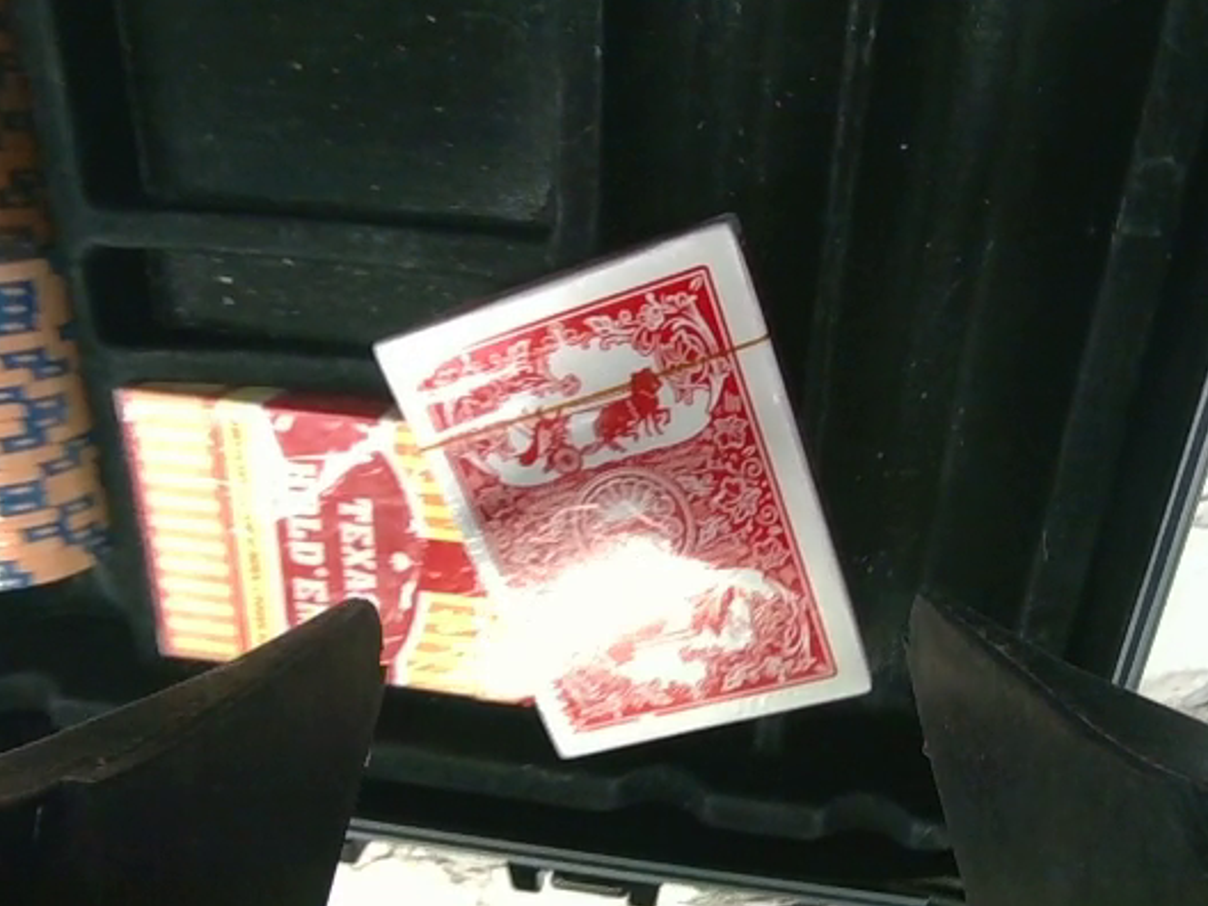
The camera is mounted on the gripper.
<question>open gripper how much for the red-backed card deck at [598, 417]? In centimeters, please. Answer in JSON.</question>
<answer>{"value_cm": 6.4}</answer>
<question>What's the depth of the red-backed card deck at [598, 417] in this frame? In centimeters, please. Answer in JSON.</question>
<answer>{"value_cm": 15.5}</answer>
